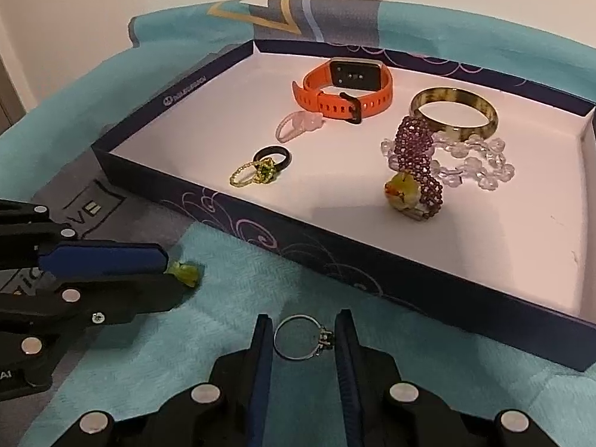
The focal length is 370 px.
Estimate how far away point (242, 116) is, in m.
0.259
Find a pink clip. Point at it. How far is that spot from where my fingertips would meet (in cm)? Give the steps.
Where the fingertips would meet: at (303, 335), depth ≈ 12.9 cm
Pink clip: at (304, 122), depth ≈ 23.6 cm
Forward = object depth - fingertip depth = 23.6 - 12.9 = 10.7 cm
Right of the fingertips ≈ 0.1 cm
Down from the fingertips ≈ -11.1 cm
Total distance = sqrt(forward^2 + right^2 + down^2) = sqrt(10.7^2 + 0.1^2 + (-11.1)^2) = 15.4 cm
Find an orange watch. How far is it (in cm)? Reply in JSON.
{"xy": [344, 73], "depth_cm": 26.2}
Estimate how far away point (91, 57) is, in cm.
67.9
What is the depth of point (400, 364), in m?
0.128
